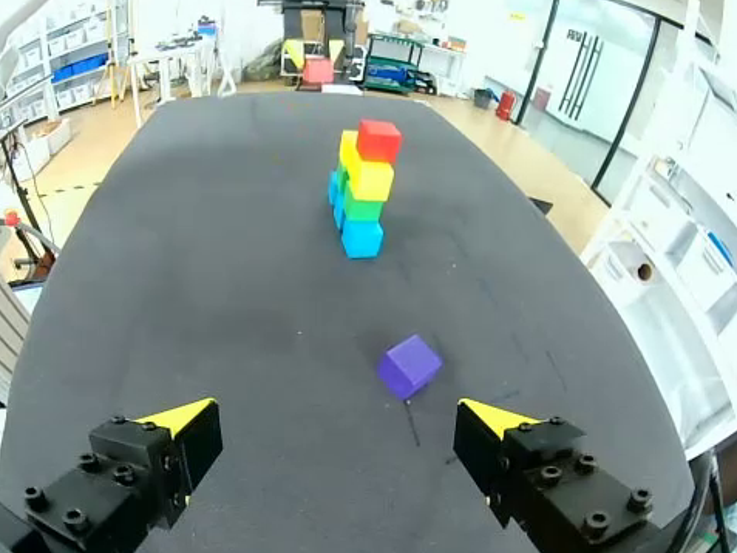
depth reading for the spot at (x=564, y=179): 9.3 feet.
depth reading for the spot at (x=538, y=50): 10.0 feet.
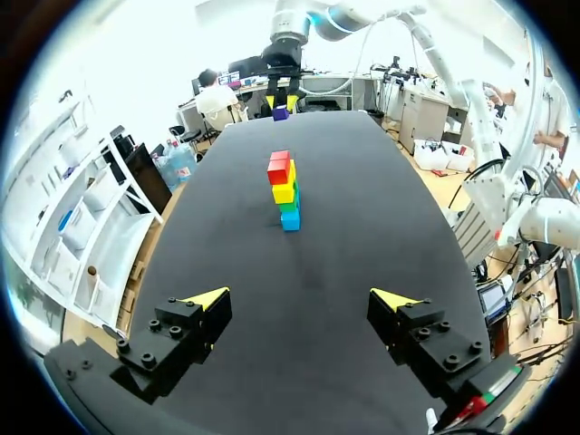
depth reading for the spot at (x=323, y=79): 7.4 feet.
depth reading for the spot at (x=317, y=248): 1.1 feet.
